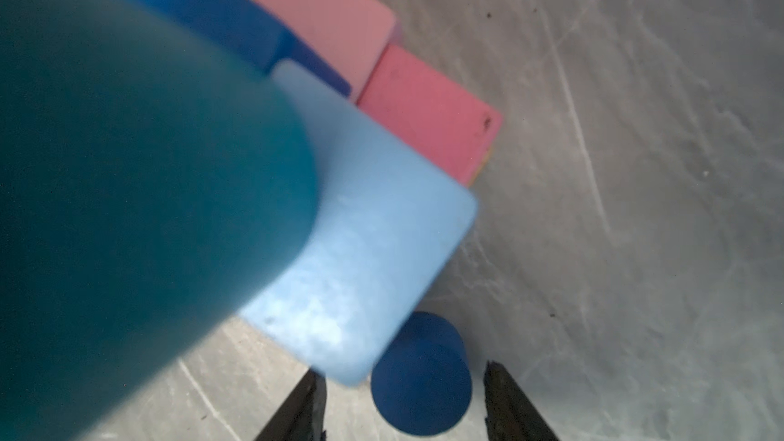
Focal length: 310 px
what sideways move puts the gripper in line with the dark-blue cylinder? Give it in inches.

right: 0.2

